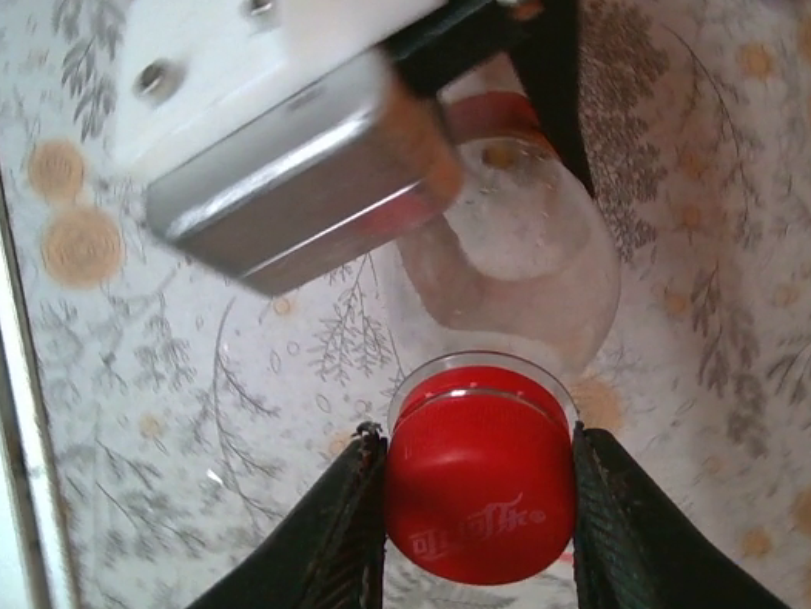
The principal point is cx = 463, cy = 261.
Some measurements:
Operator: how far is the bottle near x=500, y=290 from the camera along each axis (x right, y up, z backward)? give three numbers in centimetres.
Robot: [0.8, -0.7, -13.8]
